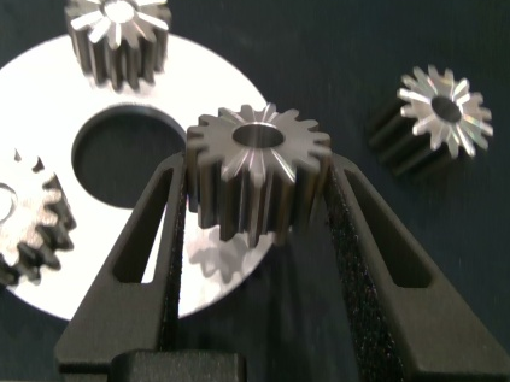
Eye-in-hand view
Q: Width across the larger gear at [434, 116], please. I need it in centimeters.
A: 5.4 cm
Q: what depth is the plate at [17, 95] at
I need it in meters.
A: 0.164 m
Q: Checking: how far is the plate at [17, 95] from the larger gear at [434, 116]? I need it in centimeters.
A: 18.5 cm
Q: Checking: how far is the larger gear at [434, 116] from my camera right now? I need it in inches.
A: 7.0 in
